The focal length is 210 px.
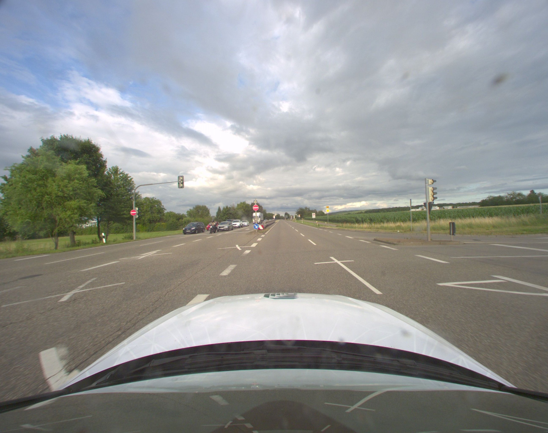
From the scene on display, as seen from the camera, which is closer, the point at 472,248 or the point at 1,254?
the point at 472,248

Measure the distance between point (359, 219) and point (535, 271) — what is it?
37.1m

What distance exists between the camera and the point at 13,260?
11214 millimetres

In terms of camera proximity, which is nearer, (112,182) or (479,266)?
(479,266)

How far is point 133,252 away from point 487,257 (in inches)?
646

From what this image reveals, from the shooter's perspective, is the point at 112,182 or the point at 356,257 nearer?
the point at 356,257

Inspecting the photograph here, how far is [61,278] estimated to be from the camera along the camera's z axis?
601cm

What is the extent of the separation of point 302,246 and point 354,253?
3.28 metres

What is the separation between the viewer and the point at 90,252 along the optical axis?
1290cm

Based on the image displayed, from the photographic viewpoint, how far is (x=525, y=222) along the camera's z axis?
19.2 metres

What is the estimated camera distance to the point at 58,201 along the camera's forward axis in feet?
57.7

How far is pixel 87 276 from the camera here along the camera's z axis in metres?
6.23

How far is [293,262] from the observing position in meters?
7.30

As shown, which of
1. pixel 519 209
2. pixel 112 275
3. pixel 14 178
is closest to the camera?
pixel 112 275

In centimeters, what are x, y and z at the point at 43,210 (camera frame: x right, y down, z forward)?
(-2200, -41, 1927)

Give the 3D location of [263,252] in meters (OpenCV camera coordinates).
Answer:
(-0.67, 1.71, 9.58)

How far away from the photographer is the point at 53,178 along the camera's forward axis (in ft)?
66.7

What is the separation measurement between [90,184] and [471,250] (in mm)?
29062

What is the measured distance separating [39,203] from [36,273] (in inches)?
626

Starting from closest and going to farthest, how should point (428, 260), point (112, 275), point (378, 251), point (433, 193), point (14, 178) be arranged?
point (112, 275)
point (428, 260)
point (378, 251)
point (433, 193)
point (14, 178)

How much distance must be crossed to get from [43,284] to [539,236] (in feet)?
86.5

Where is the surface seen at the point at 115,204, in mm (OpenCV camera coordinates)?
(-19170, -1261, 24154)

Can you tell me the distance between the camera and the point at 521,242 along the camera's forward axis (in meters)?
11.5
